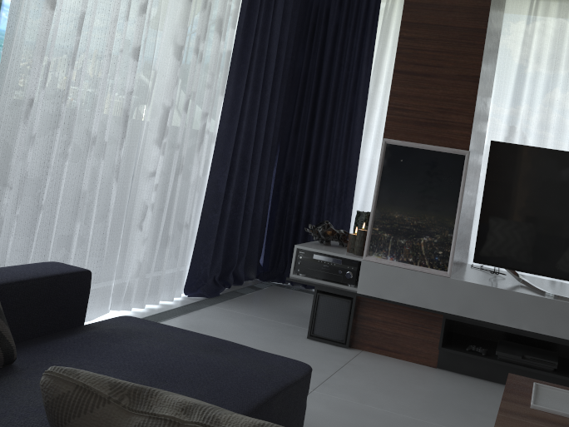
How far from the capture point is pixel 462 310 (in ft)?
13.2

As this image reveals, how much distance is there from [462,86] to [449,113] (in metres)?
0.17

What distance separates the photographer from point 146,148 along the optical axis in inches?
163

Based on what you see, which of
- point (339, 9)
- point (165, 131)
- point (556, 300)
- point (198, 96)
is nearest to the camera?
point (556, 300)

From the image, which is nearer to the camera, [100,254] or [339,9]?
[100,254]

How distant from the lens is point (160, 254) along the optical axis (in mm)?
4515

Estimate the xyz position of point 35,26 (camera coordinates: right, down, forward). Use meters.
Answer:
(-1.05, -0.79, 3.08)

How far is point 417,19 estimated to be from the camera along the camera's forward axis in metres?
4.12

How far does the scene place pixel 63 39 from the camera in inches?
130

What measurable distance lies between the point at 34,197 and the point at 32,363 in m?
1.27

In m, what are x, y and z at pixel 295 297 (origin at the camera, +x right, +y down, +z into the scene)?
(0.08, 0.60, 5.50)

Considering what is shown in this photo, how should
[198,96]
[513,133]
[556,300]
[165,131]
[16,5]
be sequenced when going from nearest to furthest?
[16,5] → [556,300] → [165,131] → [198,96] → [513,133]

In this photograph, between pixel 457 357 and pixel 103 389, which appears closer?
pixel 103 389

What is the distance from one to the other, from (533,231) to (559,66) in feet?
5.85

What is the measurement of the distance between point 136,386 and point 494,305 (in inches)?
126

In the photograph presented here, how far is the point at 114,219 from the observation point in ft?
13.1

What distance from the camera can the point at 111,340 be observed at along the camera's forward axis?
259cm

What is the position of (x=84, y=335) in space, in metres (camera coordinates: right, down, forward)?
(-0.67, 0.40, 2.57)

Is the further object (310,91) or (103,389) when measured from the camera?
(310,91)

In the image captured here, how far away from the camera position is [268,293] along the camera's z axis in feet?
18.0

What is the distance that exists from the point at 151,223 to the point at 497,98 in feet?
9.01

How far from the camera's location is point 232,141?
5.02 m

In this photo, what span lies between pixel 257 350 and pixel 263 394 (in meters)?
0.51
